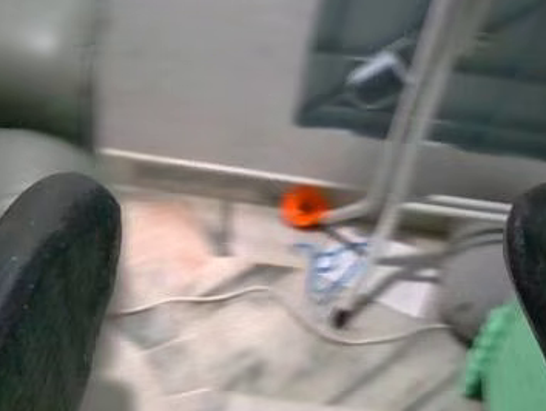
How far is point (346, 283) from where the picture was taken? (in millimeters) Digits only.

1309

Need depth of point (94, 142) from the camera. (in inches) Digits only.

34.8

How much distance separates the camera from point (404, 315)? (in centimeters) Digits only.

126.2

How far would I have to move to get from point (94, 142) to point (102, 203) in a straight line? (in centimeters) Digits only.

82.5

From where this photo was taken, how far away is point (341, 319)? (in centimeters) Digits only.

121.8

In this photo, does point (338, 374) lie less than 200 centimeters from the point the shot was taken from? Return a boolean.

True

